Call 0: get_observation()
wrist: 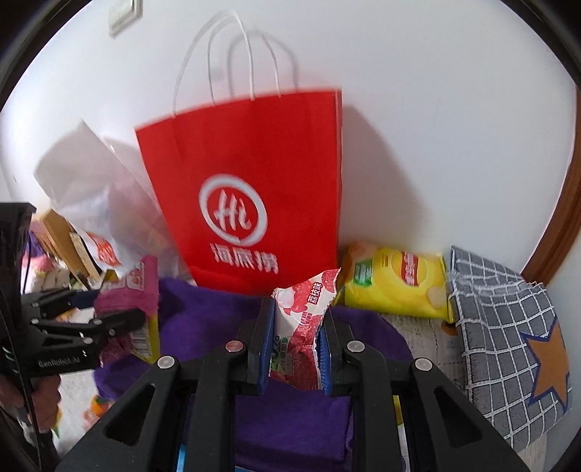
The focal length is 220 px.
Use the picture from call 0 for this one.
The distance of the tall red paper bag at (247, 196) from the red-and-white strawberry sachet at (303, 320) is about 6 inches.
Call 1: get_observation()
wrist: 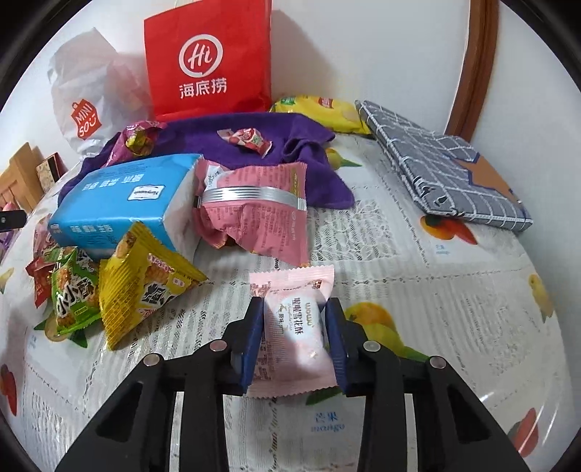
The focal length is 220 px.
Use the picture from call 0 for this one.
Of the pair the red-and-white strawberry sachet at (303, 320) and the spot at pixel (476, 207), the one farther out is the spot at pixel (476, 207).
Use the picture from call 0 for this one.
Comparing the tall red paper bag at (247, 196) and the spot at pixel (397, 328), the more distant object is the spot at pixel (397, 328).
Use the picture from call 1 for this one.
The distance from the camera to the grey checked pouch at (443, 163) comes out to 11 inches.
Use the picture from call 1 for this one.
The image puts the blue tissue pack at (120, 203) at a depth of 5 inches.
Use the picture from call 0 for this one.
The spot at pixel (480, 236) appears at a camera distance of 12 inches.
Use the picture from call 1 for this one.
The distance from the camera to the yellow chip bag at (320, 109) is 14 inches.
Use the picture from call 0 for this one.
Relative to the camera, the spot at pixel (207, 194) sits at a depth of 9 inches.
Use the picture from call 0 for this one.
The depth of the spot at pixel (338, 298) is 11 inches.
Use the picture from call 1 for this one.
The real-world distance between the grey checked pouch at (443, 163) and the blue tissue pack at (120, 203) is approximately 16 inches.
